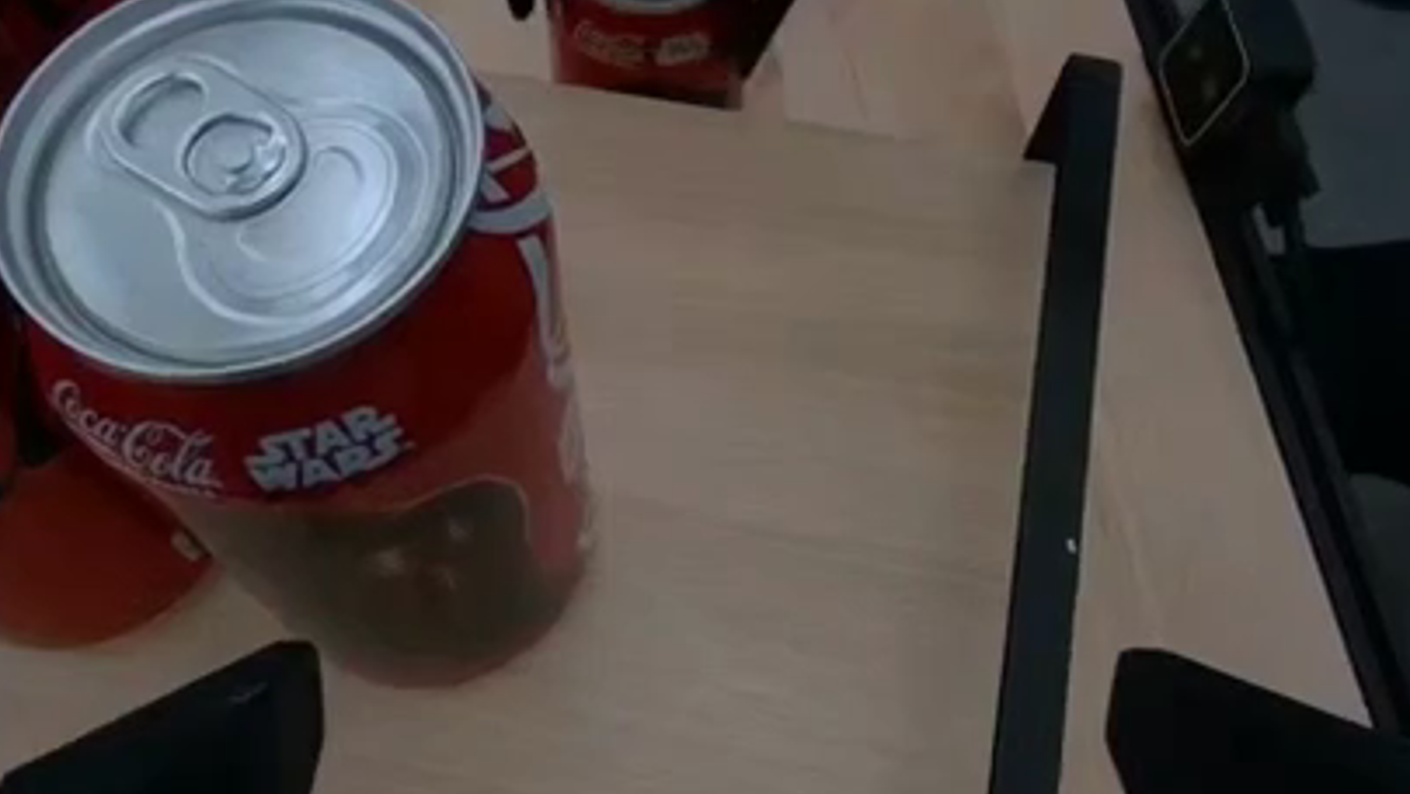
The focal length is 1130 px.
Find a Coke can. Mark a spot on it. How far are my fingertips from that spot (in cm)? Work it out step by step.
Where the fingertips would meet: at (728, 705), depth ≈ 11.0 cm
Coke can: at (273, 221), depth ≈ 11.9 cm
Ahead = object depth − fingertip depth = 11.9 − 11.0 = 0.9 cm
Right of the fingertips ≈ -4.7 cm
Down from the fingertips ≈ -4.9 cm
Distance = √(ahead² + right² + down²) = √(0.9² + (-4.7)² + (-4.9)²) = 6.8 cm
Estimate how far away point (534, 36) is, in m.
0.47
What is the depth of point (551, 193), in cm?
26.9
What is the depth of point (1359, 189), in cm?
141.8
